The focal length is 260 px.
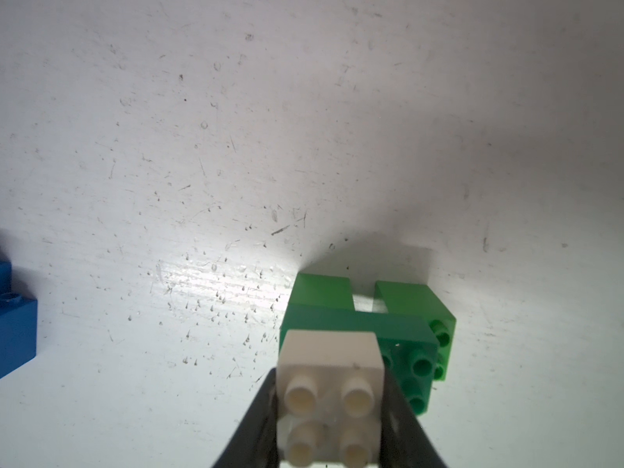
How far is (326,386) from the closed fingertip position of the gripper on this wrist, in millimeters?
22

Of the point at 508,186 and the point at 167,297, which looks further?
the point at 167,297

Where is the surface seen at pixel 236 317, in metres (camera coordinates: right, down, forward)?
(-0.046, 0.048, 0.167)

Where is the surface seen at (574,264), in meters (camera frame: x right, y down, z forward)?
(0.157, 0.017, 0.147)

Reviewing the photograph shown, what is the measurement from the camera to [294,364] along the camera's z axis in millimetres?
77

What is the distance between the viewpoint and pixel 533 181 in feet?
0.459

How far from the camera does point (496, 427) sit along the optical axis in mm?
172

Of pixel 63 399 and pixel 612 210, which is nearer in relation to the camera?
pixel 612 210

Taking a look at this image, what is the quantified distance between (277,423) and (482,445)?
182 mm

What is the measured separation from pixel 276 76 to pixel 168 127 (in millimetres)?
63

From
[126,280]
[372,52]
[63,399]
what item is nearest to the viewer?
[372,52]

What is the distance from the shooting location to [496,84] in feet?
0.431

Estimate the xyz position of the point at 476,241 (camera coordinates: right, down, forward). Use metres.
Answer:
(0.097, 0.004, 0.148)

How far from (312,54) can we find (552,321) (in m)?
0.204

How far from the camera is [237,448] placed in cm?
6.3

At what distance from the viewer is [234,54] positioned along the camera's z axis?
13.6cm

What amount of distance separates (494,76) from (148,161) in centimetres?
19.0

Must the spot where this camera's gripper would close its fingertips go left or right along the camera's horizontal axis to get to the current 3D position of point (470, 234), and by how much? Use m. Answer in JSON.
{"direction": "right", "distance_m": 0.086}

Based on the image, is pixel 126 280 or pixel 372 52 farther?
pixel 126 280

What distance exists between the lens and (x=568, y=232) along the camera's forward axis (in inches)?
5.66

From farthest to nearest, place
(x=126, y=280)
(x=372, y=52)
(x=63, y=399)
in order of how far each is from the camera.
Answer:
(x=63, y=399) → (x=126, y=280) → (x=372, y=52)

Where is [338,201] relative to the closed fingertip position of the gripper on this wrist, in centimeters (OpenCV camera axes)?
(0.8, -6.7, 5.3)

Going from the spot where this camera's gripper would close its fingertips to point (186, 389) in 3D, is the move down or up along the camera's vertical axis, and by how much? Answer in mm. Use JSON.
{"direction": "down", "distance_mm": 46}

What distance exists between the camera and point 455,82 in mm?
132

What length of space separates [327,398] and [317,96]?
0.418 ft

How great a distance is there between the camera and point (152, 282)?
0.541 ft

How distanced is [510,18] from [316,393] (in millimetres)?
181
